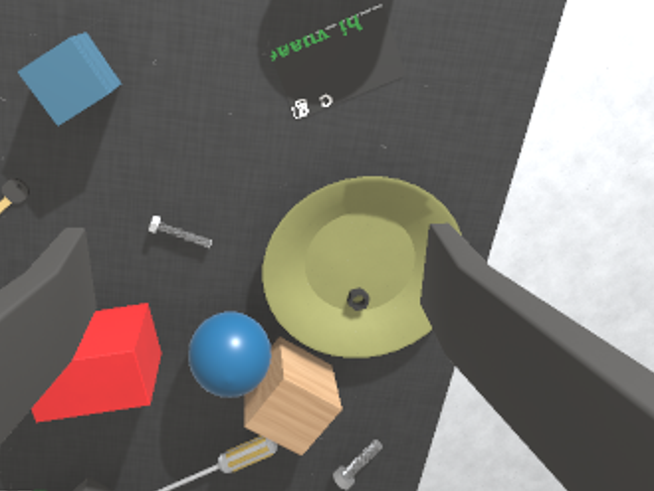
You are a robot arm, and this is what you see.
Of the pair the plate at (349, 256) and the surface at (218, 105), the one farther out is the plate at (349, 256).
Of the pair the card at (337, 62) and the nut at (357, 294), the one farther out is the nut.
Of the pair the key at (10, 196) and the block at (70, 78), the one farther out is the key.
